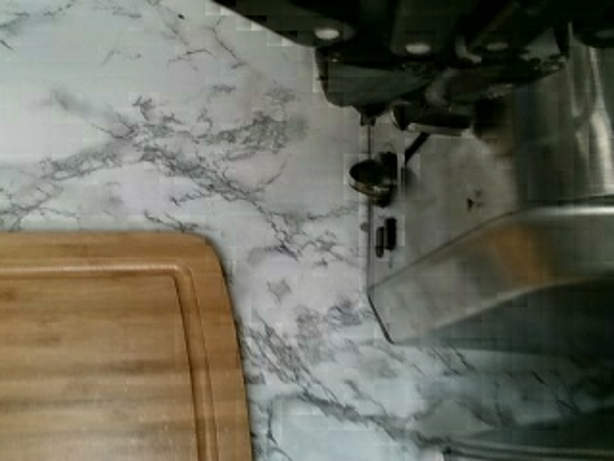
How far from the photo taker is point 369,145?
365 millimetres

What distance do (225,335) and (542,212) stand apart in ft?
0.57

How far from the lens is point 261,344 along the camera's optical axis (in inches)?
12.70

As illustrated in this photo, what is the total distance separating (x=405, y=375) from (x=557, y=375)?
91mm

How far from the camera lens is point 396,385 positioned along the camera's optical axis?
33.0 cm

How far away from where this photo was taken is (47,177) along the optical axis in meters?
0.33

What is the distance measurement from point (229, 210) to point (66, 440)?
145 millimetres

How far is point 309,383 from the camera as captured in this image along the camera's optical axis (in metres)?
0.32

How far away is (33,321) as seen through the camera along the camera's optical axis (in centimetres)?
28.8

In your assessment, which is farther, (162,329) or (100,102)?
(100,102)

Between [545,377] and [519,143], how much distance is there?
0.20 meters

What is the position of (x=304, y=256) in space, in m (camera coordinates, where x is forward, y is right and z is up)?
(0.341, -0.002, -0.015)

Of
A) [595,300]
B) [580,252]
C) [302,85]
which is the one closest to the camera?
[580,252]

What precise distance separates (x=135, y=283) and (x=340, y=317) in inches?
4.51

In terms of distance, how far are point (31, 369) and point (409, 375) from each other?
19.6 centimetres

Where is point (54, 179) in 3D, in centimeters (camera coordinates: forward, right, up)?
(32.7, -14.1, 2.9)

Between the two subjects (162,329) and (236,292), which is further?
(236,292)

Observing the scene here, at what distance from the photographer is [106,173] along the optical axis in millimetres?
334

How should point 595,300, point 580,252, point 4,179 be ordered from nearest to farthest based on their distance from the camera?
point 580,252
point 595,300
point 4,179

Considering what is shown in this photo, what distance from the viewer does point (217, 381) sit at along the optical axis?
295mm

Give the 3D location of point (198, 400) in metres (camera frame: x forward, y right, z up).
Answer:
(0.292, -0.054, -0.084)

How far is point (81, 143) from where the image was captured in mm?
336
